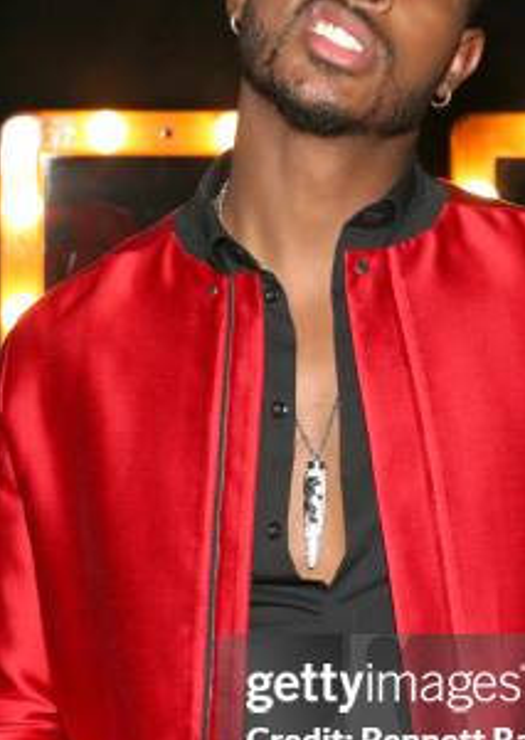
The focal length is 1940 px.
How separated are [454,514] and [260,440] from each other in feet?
0.55

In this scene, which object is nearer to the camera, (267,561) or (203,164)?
(267,561)

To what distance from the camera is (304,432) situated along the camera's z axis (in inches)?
62.6

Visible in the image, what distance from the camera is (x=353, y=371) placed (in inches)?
62.2

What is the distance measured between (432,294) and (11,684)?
468mm

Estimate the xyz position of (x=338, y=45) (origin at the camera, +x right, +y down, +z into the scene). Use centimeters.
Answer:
(6, -26, 159)

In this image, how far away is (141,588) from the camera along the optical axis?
5.06 ft

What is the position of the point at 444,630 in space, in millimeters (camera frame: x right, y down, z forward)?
(140, 200, 1486)

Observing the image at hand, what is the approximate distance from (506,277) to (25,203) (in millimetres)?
3816

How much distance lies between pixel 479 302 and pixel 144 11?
3.74 metres

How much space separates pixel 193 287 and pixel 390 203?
0.59 feet

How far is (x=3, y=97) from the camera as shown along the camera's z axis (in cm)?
526

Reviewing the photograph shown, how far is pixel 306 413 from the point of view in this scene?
1594mm

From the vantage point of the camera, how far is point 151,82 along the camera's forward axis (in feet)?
17.2

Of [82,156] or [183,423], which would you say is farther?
[82,156]

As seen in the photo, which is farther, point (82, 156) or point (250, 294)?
point (82, 156)

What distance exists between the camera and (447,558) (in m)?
1.50

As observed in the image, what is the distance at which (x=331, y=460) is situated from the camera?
1570 millimetres

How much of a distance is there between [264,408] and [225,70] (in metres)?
3.76

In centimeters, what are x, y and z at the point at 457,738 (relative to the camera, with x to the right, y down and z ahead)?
(15, 28, 149)

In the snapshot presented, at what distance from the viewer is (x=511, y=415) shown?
1.54 m
